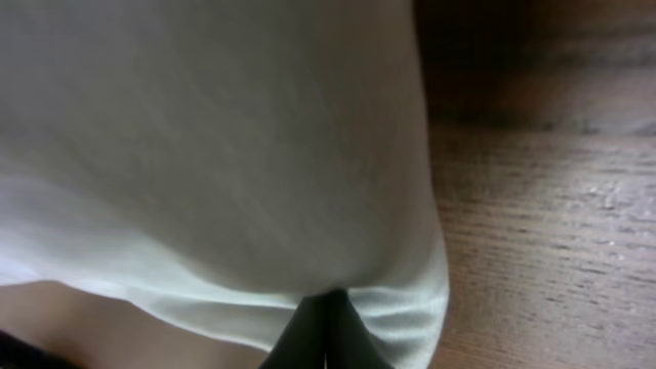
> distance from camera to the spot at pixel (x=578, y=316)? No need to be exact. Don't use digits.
Seven centimetres.
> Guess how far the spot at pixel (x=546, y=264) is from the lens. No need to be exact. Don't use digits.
Seven centimetres.
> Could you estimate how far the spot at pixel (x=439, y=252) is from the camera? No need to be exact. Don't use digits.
Seven centimetres.
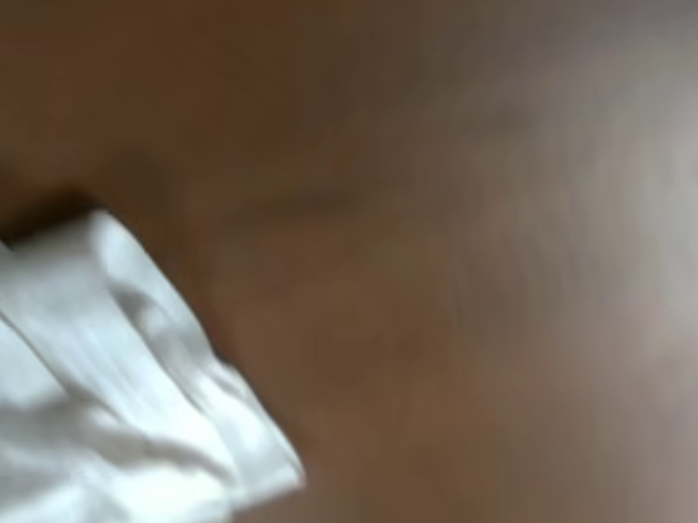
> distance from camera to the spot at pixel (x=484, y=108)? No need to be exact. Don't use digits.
Twenty centimetres.
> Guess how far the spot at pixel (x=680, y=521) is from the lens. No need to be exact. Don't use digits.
Twenty-nine centimetres.
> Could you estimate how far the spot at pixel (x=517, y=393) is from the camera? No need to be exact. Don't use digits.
Twenty-five centimetres.
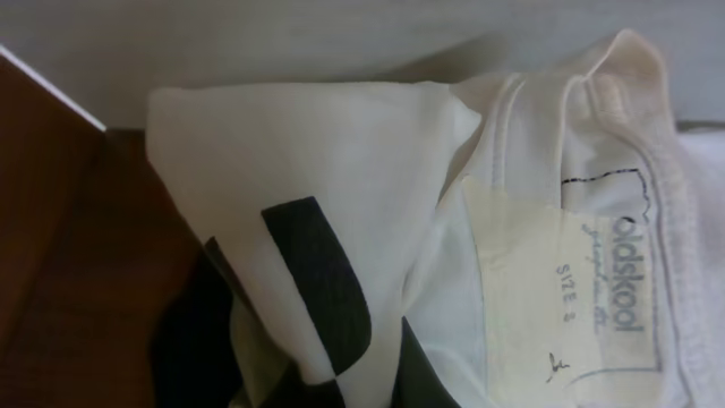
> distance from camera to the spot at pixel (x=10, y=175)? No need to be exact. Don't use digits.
Twenty-seven centimetres.
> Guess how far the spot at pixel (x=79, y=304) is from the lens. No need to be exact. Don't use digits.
Twenty-seven centimetres.
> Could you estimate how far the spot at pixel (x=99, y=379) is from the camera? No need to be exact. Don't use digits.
Twenty-five centimetres.
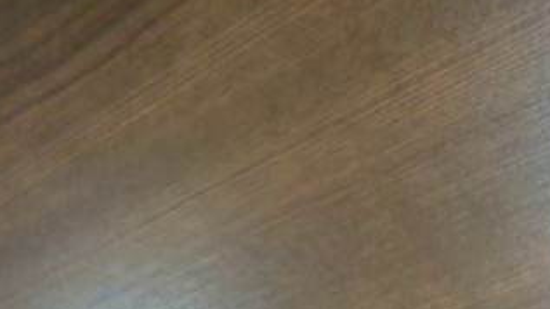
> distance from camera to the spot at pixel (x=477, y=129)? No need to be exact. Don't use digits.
Twenty-three centimetres.
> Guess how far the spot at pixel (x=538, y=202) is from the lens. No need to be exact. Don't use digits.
Twenty-four centimetres.
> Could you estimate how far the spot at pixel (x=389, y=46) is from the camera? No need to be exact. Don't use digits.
Twenty-three centimetres.
